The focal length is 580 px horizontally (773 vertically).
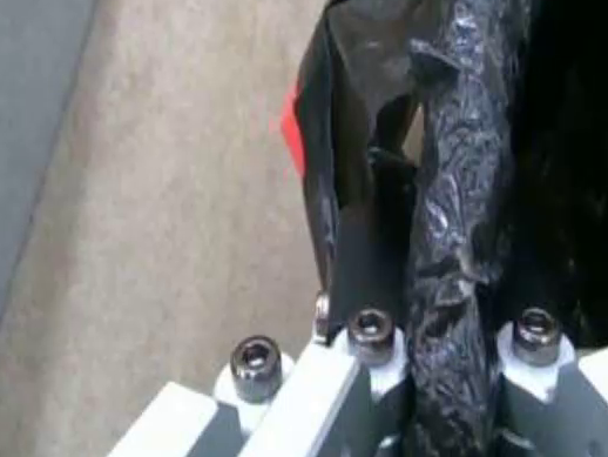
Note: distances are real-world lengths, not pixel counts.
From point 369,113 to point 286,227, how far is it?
0.37m

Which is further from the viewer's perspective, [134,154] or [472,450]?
[134,154]

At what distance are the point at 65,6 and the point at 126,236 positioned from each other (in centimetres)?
18.5

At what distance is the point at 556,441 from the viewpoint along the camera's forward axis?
8.2 cm

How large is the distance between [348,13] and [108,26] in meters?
0.53

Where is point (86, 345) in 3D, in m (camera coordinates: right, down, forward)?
(-0.178, 0.072, 0.504)

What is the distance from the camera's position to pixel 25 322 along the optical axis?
0.53m

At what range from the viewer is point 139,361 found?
48.8cm

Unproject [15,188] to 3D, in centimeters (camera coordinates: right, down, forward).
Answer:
(-24.8, -2.7, 52.9)

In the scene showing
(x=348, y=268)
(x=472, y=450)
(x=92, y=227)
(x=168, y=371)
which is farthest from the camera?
(x=92, y=227)

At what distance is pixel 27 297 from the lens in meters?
0.53

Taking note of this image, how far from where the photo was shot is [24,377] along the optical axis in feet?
1.67

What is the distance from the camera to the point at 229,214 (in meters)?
0.51

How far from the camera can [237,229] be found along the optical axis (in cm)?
50.1

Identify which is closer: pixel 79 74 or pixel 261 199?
pixel 261 199

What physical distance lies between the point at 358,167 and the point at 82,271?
455mm

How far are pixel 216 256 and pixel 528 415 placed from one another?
0.43 m

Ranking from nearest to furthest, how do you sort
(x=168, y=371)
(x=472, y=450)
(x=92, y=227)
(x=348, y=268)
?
(x=472, y=450) < (x=348, y=268) < (x=168, y=371) < (x=92, y=227)

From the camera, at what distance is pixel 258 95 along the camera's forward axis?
0.54 metres

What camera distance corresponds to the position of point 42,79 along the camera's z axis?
54.8cm

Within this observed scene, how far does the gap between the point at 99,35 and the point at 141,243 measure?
194 millimetres

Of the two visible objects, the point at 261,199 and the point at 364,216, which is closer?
the point at 364,216

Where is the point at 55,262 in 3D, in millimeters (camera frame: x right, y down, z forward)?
(-217, 22, 537)
